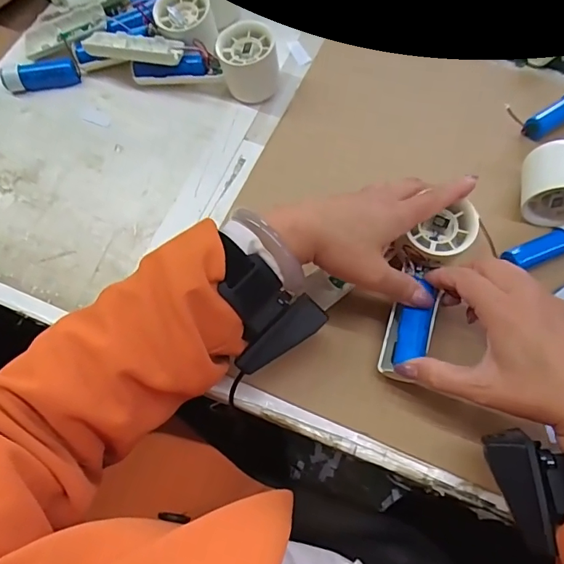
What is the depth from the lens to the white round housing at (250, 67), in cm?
47.0
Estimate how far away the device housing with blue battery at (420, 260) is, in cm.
36.5
